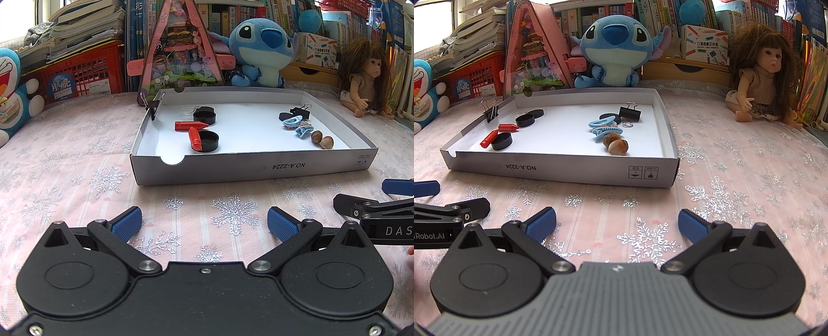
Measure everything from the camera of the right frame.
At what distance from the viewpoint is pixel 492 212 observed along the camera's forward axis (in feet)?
0.499

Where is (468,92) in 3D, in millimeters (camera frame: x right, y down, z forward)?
(-491, -234, 458)

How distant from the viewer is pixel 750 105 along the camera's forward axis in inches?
11.46

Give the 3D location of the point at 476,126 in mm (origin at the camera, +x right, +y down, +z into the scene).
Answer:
(-239, -64, 257)

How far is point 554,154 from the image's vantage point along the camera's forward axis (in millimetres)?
166

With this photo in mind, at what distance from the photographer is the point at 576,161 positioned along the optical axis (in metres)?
0.168

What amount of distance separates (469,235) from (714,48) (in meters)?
0.553

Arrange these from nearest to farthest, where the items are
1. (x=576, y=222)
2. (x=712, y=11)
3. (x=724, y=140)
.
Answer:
1. (x=576, y=222)
2. (x=724, y=140)
3. (x=712, y=11)

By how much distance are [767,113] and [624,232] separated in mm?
426

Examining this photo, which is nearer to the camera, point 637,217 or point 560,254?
point 560,254

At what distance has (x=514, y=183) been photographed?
183 mm

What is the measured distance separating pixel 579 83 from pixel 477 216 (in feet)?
0.993

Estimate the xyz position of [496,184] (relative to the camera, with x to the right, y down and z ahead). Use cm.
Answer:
(-13.4, 2.3, 18.1)

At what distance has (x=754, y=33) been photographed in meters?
0.251

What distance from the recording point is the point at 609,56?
327mm

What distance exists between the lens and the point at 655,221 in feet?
0.504

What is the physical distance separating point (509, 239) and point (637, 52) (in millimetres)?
368

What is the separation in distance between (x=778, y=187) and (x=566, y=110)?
1.171 ft

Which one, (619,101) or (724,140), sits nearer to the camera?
(724,140)

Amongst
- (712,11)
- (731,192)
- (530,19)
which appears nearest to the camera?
(731,192)

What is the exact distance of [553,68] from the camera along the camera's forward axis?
0.348 meters

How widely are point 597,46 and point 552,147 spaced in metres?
0.224

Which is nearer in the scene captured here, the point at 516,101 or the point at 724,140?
the point at 724,140
